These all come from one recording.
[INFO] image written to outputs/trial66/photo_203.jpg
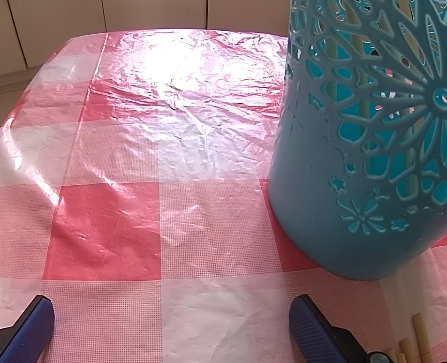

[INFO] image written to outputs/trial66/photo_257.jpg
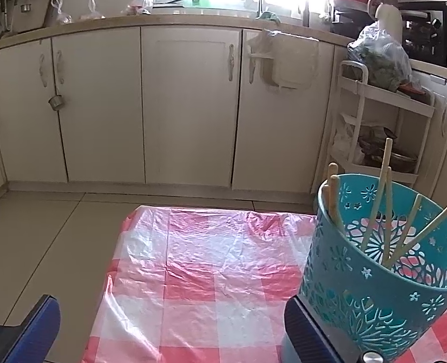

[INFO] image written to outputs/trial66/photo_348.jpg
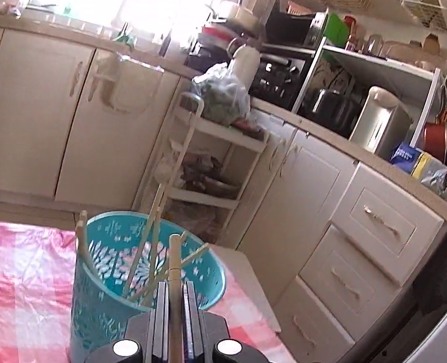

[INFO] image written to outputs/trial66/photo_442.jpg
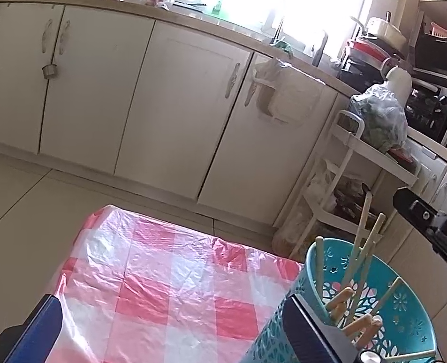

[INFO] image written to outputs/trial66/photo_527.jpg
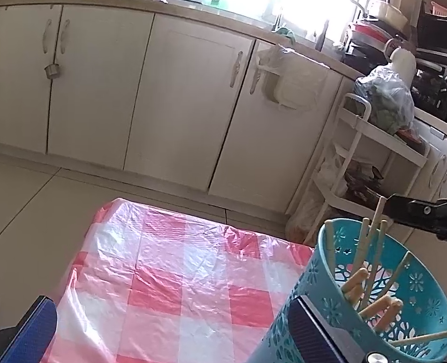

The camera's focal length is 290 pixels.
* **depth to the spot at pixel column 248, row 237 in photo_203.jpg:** 0.136 m
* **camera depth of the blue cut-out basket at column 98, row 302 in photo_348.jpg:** 0.172 m
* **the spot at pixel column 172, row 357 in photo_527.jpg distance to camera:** 0.217 m
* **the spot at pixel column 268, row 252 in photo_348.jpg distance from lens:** 1.111 m
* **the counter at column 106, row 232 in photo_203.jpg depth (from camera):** 0.126 m
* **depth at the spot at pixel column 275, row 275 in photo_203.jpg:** 0.124 m
